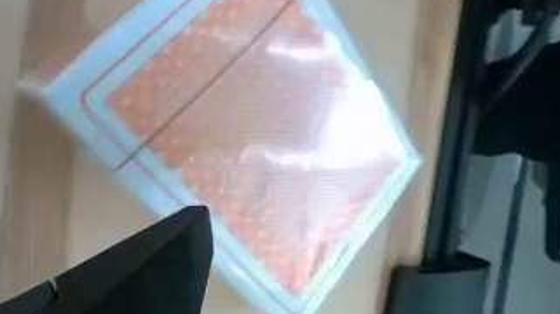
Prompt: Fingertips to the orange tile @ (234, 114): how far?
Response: Approx. 2 inches

